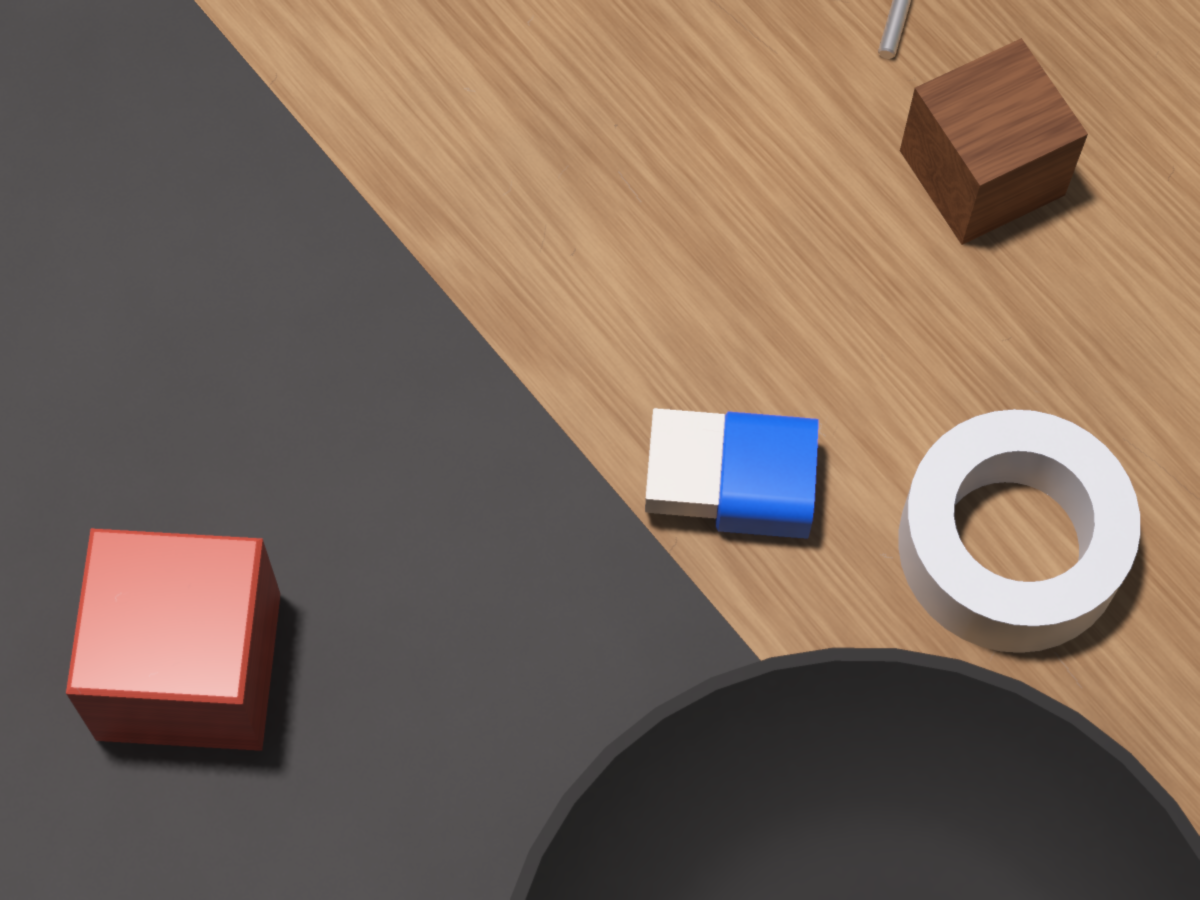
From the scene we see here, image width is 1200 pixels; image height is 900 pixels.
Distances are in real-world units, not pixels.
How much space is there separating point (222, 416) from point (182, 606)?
72mm

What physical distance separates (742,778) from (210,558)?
0.411ft

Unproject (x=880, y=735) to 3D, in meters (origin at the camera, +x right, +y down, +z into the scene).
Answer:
(0.062, 0.063, 0.540)

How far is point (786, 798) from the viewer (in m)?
0.542

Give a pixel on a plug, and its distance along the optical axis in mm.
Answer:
(734, 470), 563 mm

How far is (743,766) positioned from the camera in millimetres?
538

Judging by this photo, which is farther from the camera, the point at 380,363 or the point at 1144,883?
the point at 380,363

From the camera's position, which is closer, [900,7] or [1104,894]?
[1104,894]

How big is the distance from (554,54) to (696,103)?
1.52 inches

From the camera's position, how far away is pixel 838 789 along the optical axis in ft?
1.780

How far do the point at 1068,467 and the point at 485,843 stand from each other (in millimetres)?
157

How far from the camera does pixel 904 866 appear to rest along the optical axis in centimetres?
54.0

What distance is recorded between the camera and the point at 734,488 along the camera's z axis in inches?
22.08

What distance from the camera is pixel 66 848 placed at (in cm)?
54.5

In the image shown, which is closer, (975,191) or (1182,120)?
(975,191)

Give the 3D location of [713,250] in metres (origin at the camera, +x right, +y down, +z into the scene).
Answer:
(0.028, -0.049, 0.604)

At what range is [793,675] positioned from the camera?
0.533m

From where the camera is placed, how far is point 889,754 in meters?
0.541

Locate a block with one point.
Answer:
(175, 639)
